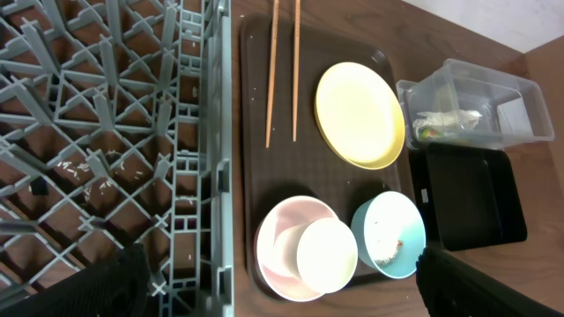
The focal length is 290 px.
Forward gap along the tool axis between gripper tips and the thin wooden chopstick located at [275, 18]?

43.0 cm.

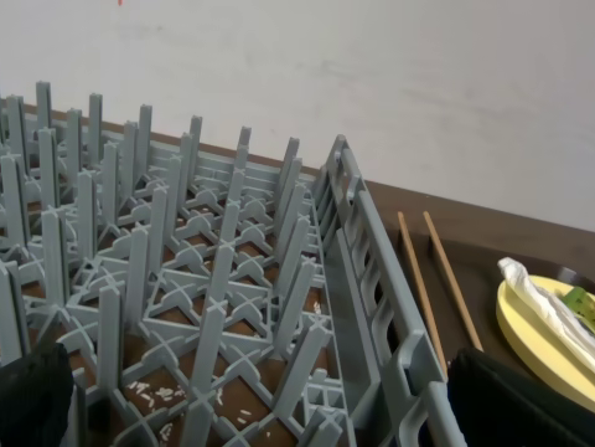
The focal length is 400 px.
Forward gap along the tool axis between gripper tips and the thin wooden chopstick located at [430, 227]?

36.7 cm.

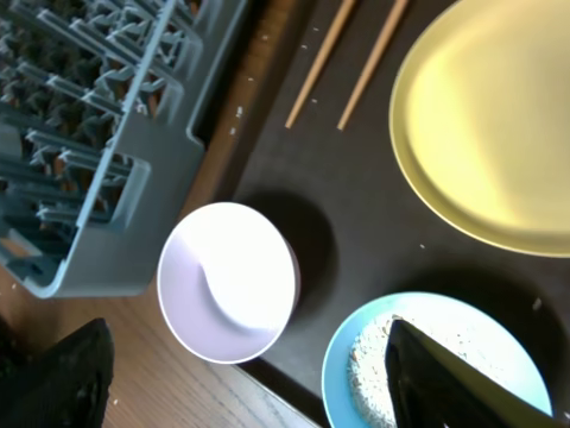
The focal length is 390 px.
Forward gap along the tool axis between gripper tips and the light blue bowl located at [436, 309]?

11.6 cm.

